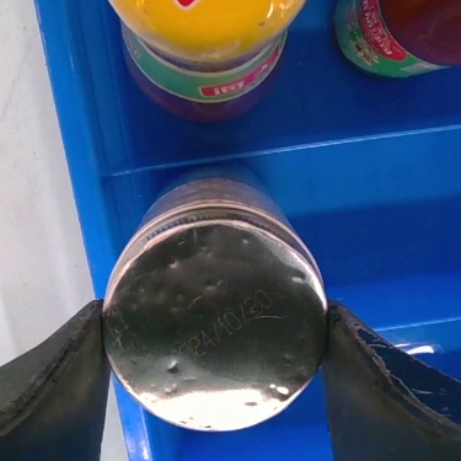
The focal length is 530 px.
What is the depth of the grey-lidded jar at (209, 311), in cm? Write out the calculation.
Physical span ≈ 5.7 cm
Opposite edges: (118, 379), (303, 242)
Apparent span = √((303 - 118)² + (379 - 242)²) = 230 px
Depth = focal length × physical span / apparent span = 530 × 5.7 / 230 = 13.1 cm
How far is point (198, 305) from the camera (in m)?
0.127
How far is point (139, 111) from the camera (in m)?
0.259
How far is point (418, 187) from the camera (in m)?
0.274
